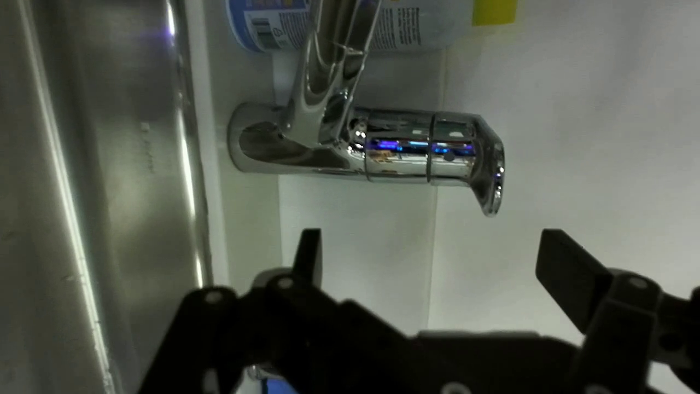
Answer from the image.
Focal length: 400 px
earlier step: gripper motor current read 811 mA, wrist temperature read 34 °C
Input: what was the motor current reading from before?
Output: 811 mA
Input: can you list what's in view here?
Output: there's a chrome tap, a metal sink, a labelled bottle with a yellow part, a pale wall, a bit of something blue at the bottom and the black gripper.
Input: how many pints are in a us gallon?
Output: there are 8 us pints in a us gallon.
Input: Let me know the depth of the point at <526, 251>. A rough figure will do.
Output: Approx. 382 millimetres.
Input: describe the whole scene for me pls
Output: it's a sideways close-up of a sink area, with a shiny chrome tap in the middle and the metal sink on the left. a labelled bottle lies across the top of the image against a pale background. the black fingers of a gripper reach in from the bottom.
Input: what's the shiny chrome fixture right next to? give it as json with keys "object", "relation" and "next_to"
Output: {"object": "chrome tap", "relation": "next to", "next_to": "clear bottle with a label"}
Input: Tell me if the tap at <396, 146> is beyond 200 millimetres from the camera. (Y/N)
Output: Y.
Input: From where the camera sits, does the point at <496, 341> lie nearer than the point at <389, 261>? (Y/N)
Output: Y.
